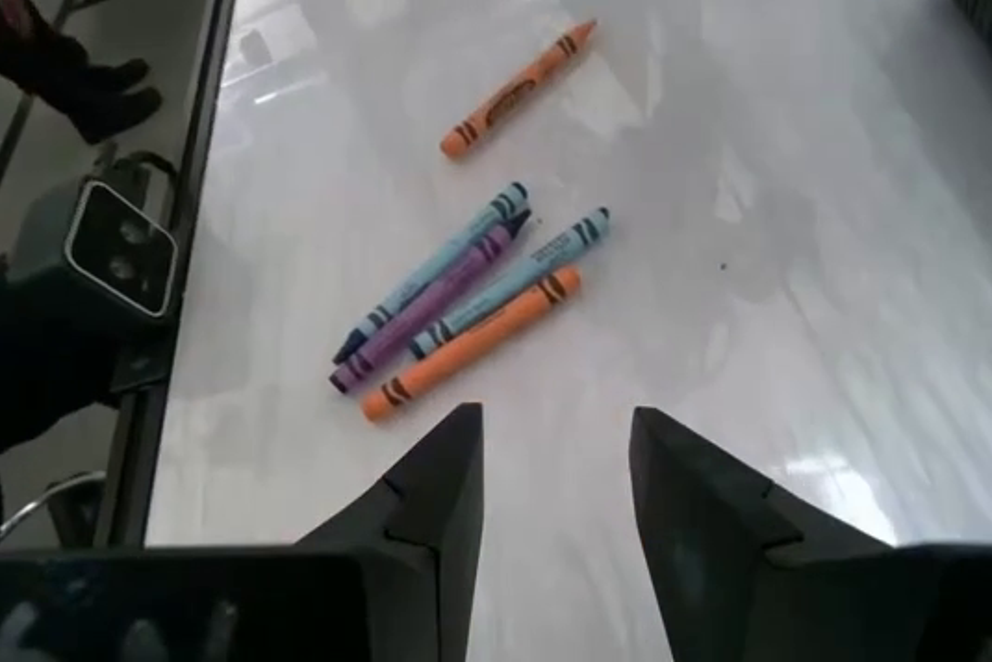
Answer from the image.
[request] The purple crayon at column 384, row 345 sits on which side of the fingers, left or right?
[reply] left
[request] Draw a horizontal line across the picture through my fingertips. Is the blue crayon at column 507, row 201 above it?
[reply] yes
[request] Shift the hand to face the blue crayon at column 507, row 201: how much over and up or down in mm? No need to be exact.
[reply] left: 7 millimetres; up: 23 millimetres
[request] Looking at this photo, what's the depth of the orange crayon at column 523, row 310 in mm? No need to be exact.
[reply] 197 millimetres
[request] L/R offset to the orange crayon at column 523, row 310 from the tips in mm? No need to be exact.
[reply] left: 2 millimetres
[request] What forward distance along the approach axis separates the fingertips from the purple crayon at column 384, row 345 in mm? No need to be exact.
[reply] 96 millimetres
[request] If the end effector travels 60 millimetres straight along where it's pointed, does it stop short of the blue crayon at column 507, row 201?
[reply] yes
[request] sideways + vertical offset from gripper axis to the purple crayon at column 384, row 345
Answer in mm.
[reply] left: 49 millimetres; down: 22 millimetres
